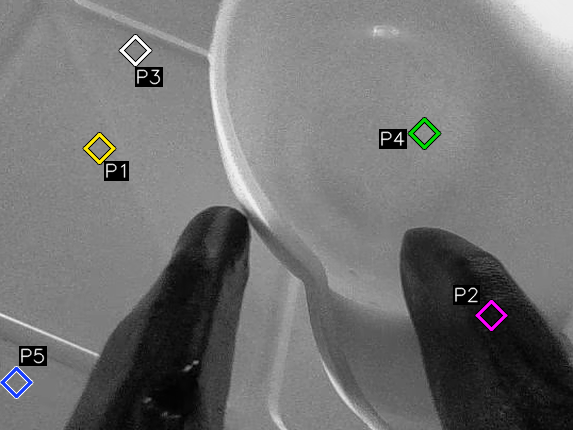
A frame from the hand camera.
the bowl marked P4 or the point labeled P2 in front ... The point labeled P2.
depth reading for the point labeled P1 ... 5.5 inches.
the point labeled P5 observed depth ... 4.4 inches.
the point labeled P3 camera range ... 6.3 inches.
